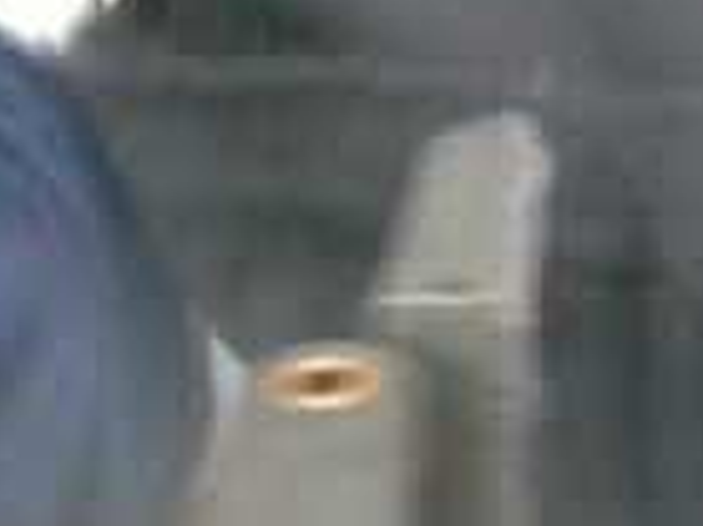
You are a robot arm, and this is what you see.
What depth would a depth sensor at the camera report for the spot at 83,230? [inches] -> 10.3
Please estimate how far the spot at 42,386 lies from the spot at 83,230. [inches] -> 1.4
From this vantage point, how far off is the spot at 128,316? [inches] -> 9.9
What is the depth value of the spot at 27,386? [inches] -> 9.6
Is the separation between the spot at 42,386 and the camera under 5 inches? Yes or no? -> No.
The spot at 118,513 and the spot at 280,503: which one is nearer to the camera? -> spot at 280,503
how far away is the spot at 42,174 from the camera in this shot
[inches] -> 10.5
